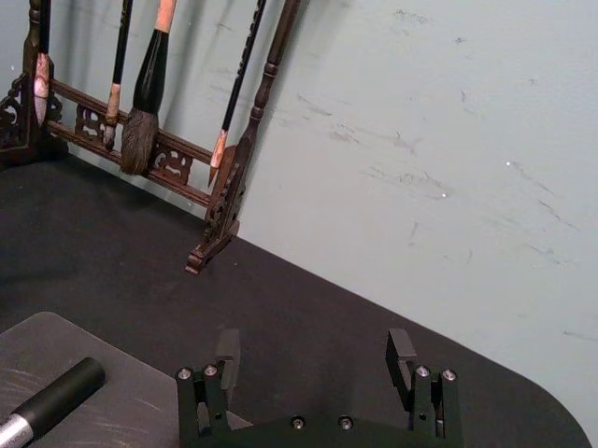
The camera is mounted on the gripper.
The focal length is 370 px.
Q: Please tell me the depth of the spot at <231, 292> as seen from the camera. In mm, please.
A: 360
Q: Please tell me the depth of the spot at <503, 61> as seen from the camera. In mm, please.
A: 313
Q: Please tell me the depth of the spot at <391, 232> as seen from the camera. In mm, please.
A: 395
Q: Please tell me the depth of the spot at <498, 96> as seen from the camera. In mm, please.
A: 323
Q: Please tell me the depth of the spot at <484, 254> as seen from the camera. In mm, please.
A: 374
